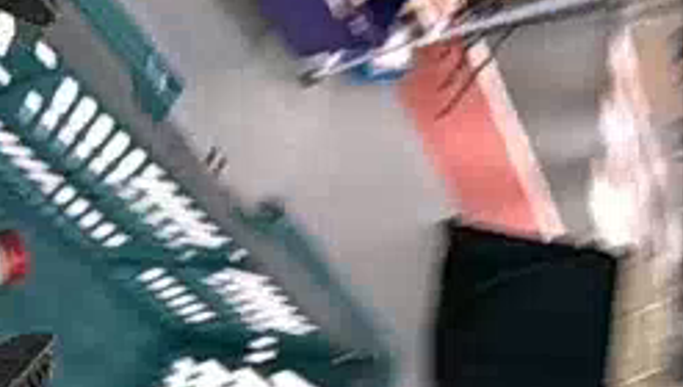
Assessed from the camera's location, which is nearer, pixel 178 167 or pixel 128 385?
pixel 178 167

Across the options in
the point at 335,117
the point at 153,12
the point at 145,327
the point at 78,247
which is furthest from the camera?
the point at 335,117

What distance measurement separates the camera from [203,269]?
16.64 inches

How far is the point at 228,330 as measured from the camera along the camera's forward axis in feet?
1.70

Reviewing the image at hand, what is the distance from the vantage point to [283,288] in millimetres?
402

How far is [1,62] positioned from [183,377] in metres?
0.33

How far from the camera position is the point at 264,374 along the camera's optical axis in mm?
489

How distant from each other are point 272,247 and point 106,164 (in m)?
0.11

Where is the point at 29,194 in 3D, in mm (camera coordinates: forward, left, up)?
(443, 241, -1)

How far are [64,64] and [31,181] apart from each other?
0.17m

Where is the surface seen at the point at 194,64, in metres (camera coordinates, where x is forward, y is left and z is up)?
(1.906, 0.478, 0.418)

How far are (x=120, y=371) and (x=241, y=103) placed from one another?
161.4 cm

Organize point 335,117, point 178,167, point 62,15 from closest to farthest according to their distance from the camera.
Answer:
point 62,15
point 178,167
point 335,117

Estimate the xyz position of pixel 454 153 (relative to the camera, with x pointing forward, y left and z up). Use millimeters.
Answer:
(3147, -577, 209)

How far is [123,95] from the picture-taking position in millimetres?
290

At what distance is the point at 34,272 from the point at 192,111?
1471 millimetres

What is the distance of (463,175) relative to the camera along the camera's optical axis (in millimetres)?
3225

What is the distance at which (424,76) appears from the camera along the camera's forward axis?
2940mm

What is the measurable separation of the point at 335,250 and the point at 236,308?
1945mm

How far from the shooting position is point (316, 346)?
46.5cm

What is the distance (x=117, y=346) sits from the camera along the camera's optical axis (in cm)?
52.6

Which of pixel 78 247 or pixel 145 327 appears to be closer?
pixel 78 247
